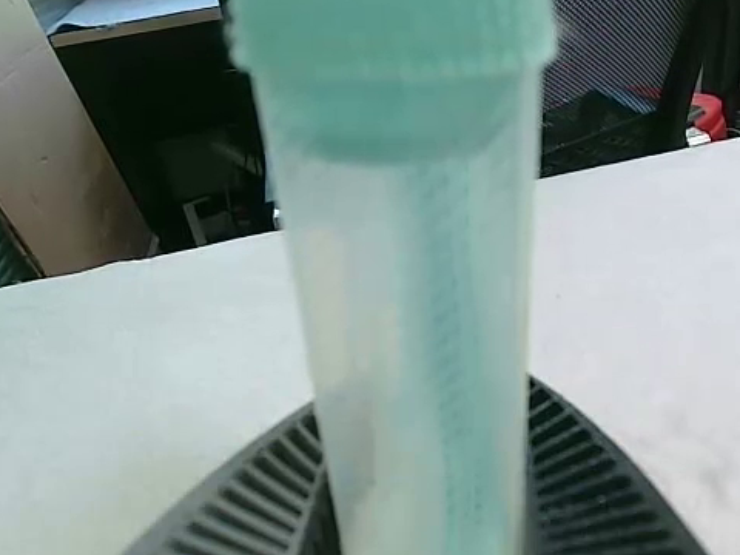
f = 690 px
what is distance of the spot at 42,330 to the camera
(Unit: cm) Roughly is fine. It's roughly 45 cm from the lens.
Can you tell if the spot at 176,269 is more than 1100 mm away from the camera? No
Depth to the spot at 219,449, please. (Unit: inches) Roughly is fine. Estimated at 13 in.
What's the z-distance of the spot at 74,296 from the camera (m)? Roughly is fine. Estimated at 0.47 m.
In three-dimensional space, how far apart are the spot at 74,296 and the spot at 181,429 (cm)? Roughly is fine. I get 18 cm.
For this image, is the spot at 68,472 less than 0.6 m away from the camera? Yes
